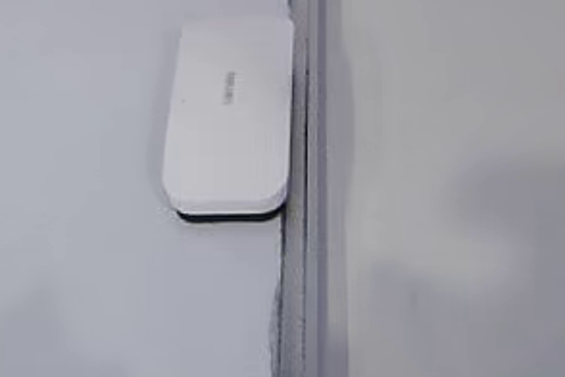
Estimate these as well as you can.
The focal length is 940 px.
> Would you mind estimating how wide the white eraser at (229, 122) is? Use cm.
6.0 centimeters
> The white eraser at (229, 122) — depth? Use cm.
46.4 centimeters
